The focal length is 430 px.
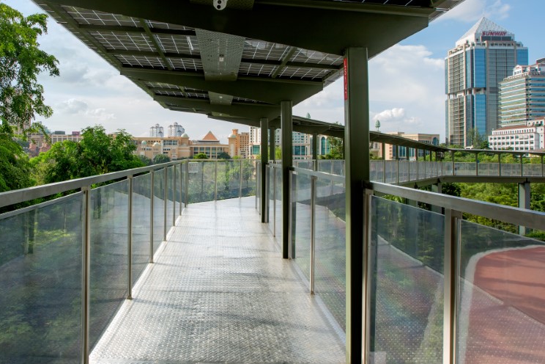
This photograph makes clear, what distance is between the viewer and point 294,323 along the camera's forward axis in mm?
3948

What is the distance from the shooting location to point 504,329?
175 cm

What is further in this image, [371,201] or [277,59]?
[277,59]

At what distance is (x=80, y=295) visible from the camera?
273cm

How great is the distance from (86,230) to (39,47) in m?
24.2

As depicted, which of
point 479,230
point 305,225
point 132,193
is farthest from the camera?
point 305,225

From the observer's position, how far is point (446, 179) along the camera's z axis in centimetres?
2525

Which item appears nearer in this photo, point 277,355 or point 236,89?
point 277,355

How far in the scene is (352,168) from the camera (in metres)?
3.28

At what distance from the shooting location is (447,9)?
3563 mm

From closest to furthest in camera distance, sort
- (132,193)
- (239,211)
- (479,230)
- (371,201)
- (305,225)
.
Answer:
(479,230) < (371,201) < (132,193) < (305,225) < (239,211)

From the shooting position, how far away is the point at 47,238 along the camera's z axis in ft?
7.06

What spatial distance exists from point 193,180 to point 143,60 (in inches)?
241

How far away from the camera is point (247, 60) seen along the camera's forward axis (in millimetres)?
6314

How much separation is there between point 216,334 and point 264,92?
16.3 ft

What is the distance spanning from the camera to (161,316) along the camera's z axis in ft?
12.7

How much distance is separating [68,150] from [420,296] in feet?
84.2

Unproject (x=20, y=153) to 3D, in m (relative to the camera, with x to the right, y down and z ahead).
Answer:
(-10.85, -1.19, 17.19)

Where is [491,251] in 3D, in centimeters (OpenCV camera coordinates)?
(83, 26, 182)

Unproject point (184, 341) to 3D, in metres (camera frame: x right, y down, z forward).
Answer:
(-0.70, 1.24, 3.40)

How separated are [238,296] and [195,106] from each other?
881 centimetres

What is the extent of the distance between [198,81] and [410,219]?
574 cm

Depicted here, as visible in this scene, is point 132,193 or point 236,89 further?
point 236,89
